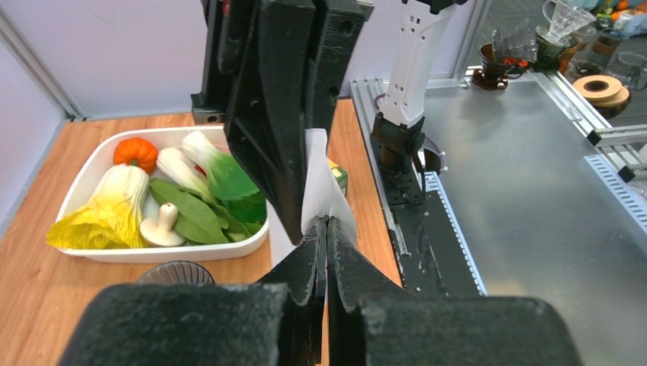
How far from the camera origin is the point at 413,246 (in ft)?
1.927

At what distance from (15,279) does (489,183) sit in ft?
2.897

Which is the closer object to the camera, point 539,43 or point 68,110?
point 68,110

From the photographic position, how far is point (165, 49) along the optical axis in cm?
76.2

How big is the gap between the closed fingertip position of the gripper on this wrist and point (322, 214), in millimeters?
5

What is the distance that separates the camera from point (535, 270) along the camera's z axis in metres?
0.558

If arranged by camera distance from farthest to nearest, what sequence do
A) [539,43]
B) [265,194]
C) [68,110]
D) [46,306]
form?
[539,43]
[68,110]
[46,306]
[265,194]

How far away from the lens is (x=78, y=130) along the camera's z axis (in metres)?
0.781

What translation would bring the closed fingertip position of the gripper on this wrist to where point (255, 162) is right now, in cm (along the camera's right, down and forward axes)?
(-4.3, -3.2, 5.2)

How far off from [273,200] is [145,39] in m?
0.750

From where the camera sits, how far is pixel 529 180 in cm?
67.9

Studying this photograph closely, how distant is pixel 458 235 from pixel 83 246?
627 millimetres

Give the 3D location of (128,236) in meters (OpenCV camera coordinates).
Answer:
(-0.315, 0.079, 0.512)

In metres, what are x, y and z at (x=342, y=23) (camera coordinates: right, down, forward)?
(0.006, -0.075, 0.151)

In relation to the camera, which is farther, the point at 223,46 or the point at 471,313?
the point at 223,46

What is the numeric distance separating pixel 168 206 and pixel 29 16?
0.533 metres

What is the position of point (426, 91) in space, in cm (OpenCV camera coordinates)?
(25.7, -25.1, 86.9)

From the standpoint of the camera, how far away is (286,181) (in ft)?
0.577

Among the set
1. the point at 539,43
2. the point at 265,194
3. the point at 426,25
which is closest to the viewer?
the point at 265,194

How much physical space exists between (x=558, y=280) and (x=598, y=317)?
0.071m

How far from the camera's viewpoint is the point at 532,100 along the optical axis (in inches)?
33.31

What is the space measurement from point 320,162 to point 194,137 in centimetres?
55.5

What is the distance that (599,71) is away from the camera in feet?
3.565

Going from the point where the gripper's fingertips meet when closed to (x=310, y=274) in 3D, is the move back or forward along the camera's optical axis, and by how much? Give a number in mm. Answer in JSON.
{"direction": "back", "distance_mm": 64}

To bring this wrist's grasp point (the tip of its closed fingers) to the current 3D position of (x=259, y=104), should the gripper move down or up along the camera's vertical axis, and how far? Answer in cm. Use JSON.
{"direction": "up", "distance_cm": 6.2}

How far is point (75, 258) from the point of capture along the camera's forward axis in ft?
1.888

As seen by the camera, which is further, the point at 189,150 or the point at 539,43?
the point at 539,43
